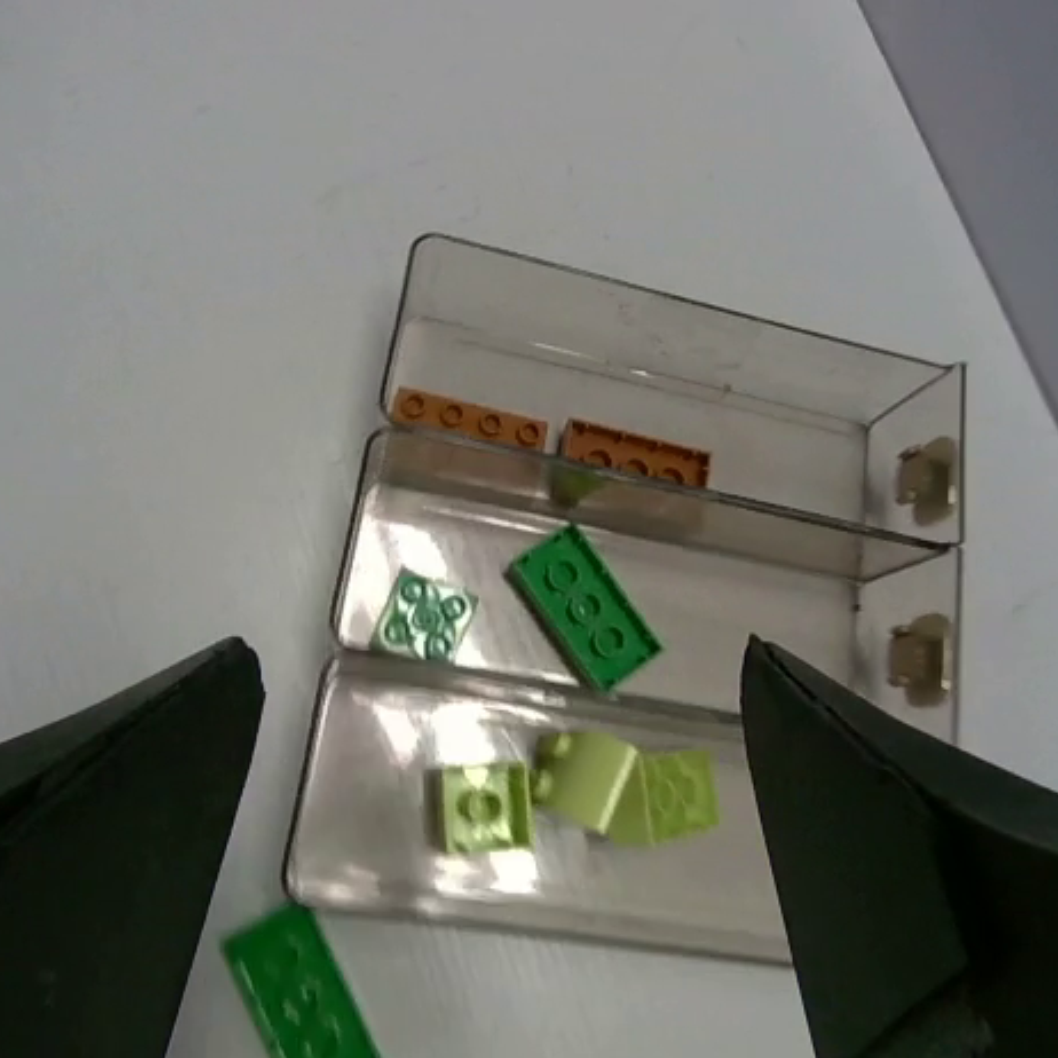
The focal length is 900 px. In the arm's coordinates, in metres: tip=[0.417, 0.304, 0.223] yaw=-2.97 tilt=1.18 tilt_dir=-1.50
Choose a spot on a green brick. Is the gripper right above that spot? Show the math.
Green brick: pixel (569, 589)
Going straight down, the gripper lands at: (389, 748)
Offset right in the image ≈ 0.067 m
Offset up in the image ≈ 0.064 m
Image right, in the arm's axes = (cos(yaw), sin(yaw)) = (cos(-2.97), sin(-2.97)) = (-0.985, -0.171)
Image up, in the arm's axes = (-sin(yaw), cos(yaw)) = (0.171, -0.985)
Move = offset right · image right + offset up · image up = 0.067 · (-0.985, -0.171) + 0.064 · (0.171, -0.985) = (-0.055, -0.074) m
Goal = tip + move = (0.417, 0.304) + (-0.055, -0.074) = (0.362, 0.230) m
Length of the move = √((-0.055)² + (-0.074)²) = 0.092 m
Lined up (within 0.02 m)? 0.092 ≥ 0.02, so no
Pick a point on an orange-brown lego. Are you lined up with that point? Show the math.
Orange-brown lego: pixel (472, 413)
Going straight down, the gripper lands at: (389, 748)
Offset right in the image ≈ 0.025 m
Offset up in the image ≈ 0.135 m
Image right, in the arm's axes = (cos(yaw), sin(yaw)) = (cos(-2.97), sin(-2.97)) = (-0.985, -0.171)
Image up, in the arm's axes = (-sin(yaw), cos(yaw)) = (0.171, -0.985)
Move = offset right · image right + offset up · image up = 0.025 · (-0.985, -0.171) + 0.135 · (0.171, -0.985) = (-0.002, -0.137) m
Goal = tip + move = (0.417, 0.304) + (-0.002, -0.137) = (0.415, 0.167) m
Length of the move = √((-0.002)² + (-0.137)²) = 0.137 m
Lined up (within 0.02 m)? 0.137 ≥ 0.02, so no
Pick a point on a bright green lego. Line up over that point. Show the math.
Bright green lego: pixel (294, 990)
Going straight down, the gripper lands at: (389, 748)
Offset right in the image ≈ -0.030 m
Offset up in the image ≈ -0.084 m
Image right, in the arm's axes = (cos(yaw), sin(yaw)) = (cos(-2.97), sin(-2.97)) = (-0.985, -0.171)
Image up, in the arm's axes = (-sin(yaw), cos(yaw)) = (0.171, -0.985)
Move = offset right · image right + offset up · image up = -0.030 · (-0.985, -0.171) + (-0.084) · (0.171, -0.985) = (0.015, 0.088) m
Goal = tip + move = (0.417, 0.304) + (0.015, 0.088) = (0.432, 0.392) m
Length of the move = √(0.015² + 0.088²) = 0.089 m
Lined up to begin with (within 0.02 m)? 0.089 ≥ 0.02, so no
